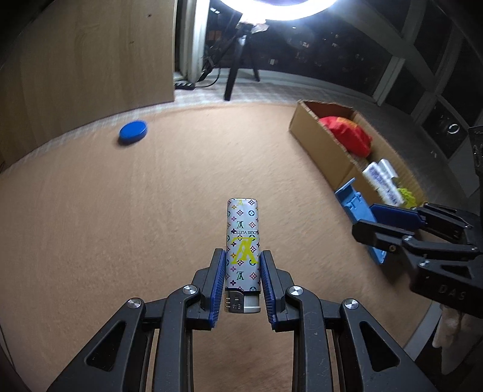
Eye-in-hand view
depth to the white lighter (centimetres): 12.3
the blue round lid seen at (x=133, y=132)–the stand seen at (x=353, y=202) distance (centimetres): 31.3
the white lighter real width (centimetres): 2.2
